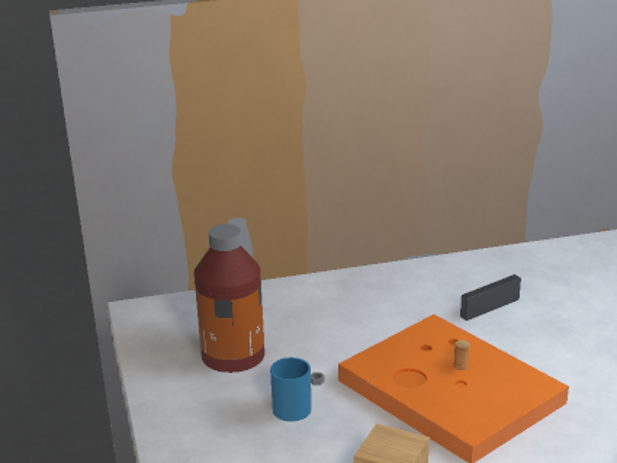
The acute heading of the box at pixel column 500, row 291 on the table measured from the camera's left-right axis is 33 degrees.
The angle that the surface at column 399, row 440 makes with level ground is 0 degrees.
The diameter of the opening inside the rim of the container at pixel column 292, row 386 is 3.3 cm.
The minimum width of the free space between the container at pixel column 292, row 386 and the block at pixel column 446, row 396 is 4.5 cm.
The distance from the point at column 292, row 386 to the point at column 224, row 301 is 11.2 cm.
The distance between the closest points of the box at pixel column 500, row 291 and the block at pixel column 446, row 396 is 3.7 cm.
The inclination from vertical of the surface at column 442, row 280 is 90 degrees.
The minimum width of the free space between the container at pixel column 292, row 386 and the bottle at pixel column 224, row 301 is 6.2 cm.
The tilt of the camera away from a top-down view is 62 degrees.
